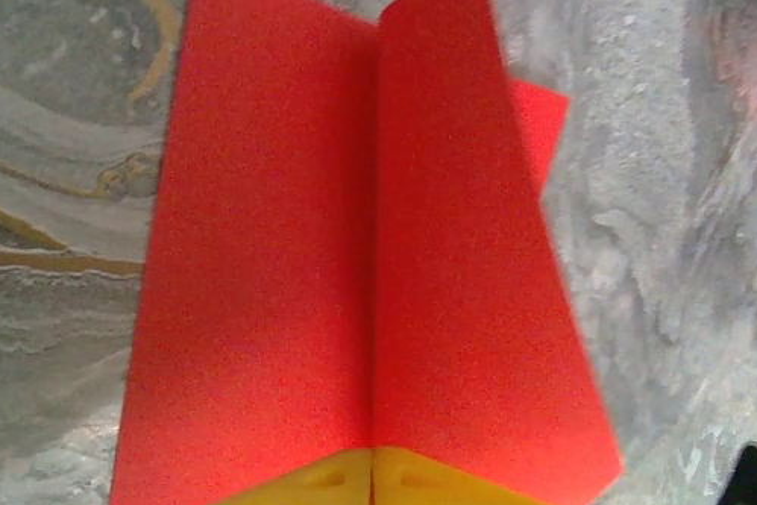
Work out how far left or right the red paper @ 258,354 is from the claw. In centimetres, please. Left by 2.0 centimetres
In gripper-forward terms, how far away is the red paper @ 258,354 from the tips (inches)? ~0.8 inches
